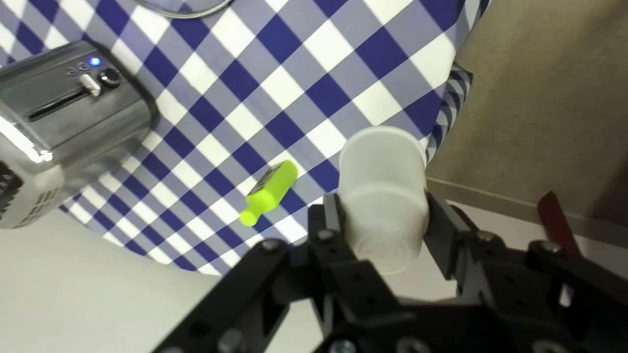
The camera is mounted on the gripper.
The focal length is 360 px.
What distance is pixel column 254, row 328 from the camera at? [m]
roughly 0.10 metres

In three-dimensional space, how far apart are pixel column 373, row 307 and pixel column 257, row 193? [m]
roughly 0.35 metres

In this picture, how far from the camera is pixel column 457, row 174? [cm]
roughly 129 centimetres

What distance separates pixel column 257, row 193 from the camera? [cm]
roughly 42 centimetres

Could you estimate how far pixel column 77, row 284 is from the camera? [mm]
roughly 715 millimetres

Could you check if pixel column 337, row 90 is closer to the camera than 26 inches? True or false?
true

